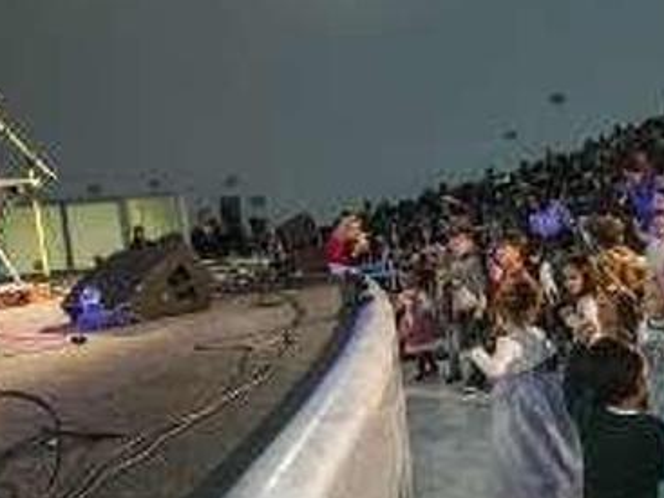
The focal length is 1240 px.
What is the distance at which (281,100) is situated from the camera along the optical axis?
21075 millimetres

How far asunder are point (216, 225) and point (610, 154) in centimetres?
603

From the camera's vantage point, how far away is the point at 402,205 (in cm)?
1954

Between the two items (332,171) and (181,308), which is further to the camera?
(332,171)

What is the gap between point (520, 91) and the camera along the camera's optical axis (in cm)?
2293

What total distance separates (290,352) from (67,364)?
0.96 meters

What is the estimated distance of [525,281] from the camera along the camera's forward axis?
19.5 ft

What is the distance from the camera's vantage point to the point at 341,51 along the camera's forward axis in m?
21.7

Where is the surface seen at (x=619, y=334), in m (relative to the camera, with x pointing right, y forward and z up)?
(1.21, 5.13, -0.36)

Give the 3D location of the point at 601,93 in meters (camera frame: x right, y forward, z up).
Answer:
(5.10, 23.08, 2.96)

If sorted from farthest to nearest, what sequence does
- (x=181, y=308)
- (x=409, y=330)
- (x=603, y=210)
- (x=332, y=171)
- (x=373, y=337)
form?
(x=332, y=171), (x=603, y=210), (x=409, y=330), (x=181, y=308), (x=373, y=337)

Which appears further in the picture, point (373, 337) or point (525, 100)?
point (525, 100)

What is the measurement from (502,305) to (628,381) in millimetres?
2110

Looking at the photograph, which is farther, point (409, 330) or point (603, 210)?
point (603, 210)

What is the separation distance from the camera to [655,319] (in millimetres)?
4862

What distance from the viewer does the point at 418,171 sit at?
2206 cm

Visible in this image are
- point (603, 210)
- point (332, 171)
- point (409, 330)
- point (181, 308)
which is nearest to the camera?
point (181, 308)

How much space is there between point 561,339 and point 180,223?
11650 mm

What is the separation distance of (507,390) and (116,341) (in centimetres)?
183

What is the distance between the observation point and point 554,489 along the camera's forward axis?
18.4 ft

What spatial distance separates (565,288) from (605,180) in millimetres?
7999

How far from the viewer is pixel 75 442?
9.87ft

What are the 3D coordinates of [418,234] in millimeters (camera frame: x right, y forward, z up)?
(1111, 15803, 186)
